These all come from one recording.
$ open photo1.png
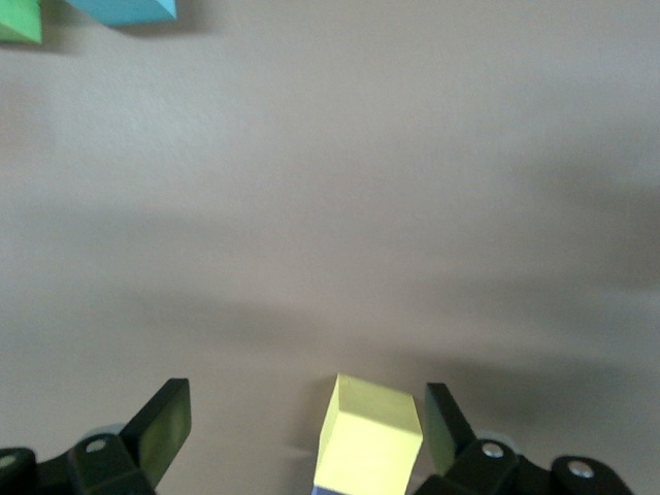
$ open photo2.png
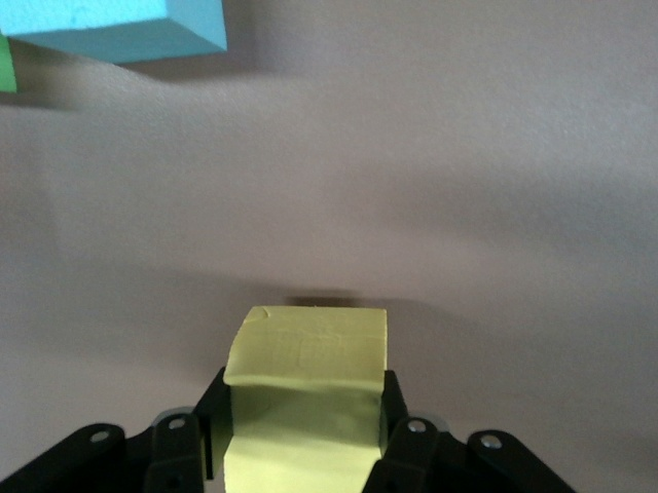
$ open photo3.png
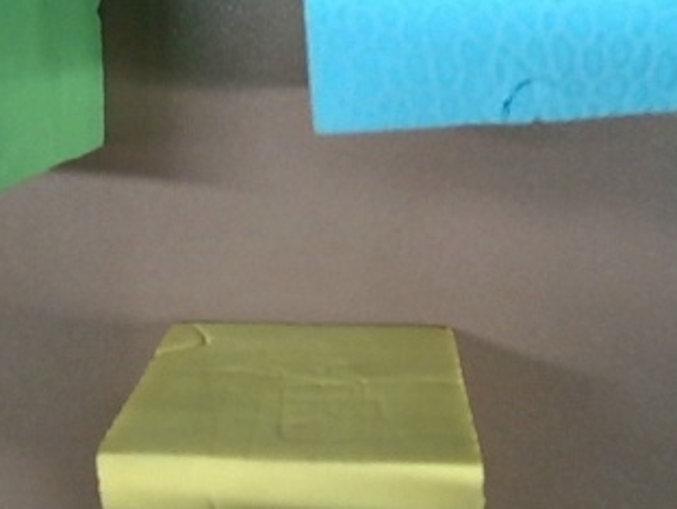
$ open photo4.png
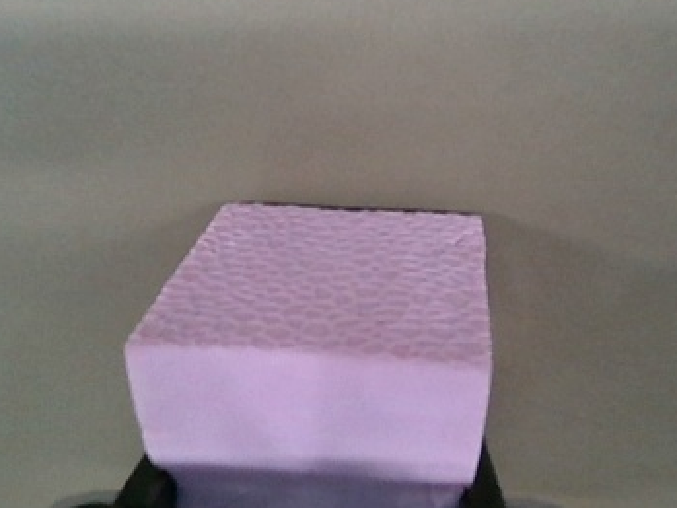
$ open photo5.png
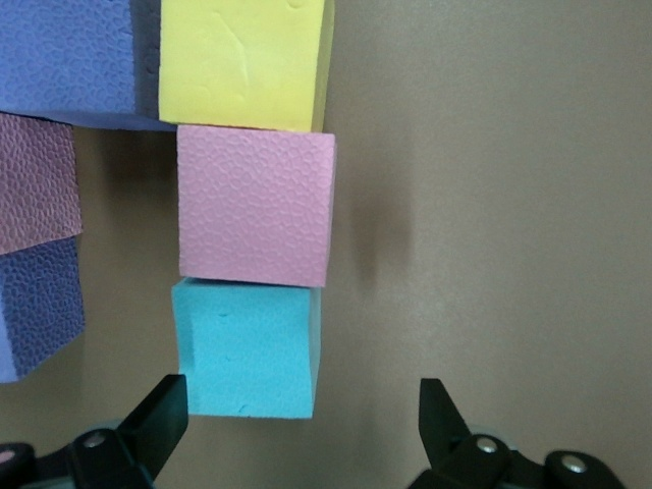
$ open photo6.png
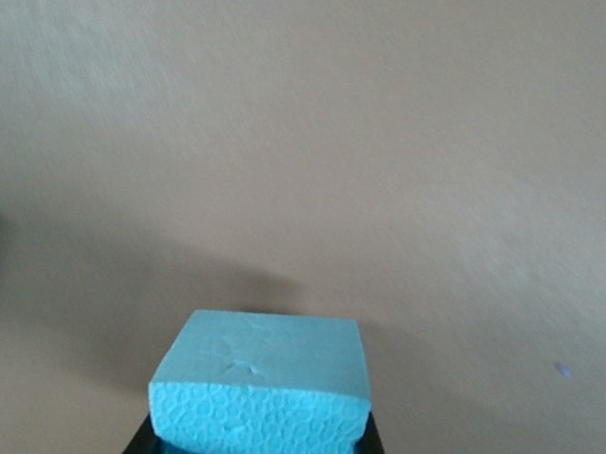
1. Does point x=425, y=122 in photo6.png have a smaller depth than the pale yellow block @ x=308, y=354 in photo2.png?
nope
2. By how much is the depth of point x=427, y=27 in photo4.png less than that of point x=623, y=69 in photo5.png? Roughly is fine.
4cm
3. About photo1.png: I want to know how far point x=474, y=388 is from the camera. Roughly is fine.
32cm
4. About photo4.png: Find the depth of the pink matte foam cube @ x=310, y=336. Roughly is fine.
12cm
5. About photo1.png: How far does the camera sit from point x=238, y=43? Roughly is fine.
30cm
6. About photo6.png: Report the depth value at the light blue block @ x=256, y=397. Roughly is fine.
13cm
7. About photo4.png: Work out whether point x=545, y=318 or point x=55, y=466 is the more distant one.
point x=55, y=466
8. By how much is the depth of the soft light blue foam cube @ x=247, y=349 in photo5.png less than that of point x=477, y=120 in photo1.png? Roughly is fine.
13cm
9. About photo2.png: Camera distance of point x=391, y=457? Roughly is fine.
10cm
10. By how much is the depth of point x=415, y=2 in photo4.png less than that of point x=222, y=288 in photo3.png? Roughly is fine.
4cm
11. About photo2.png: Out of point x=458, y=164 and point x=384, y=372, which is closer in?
point x=384, y=372
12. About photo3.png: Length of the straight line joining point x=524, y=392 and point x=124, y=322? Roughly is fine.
9cm
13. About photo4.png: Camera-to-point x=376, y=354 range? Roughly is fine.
12cm
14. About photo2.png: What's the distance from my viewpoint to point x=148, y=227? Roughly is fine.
21cm
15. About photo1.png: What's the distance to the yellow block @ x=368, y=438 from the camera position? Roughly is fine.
27cm
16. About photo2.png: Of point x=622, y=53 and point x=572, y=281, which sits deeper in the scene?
point x=572, y=281
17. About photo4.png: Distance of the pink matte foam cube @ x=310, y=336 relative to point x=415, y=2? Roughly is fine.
7cm
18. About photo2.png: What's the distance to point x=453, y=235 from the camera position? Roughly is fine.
20cm
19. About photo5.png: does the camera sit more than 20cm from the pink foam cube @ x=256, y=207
nope
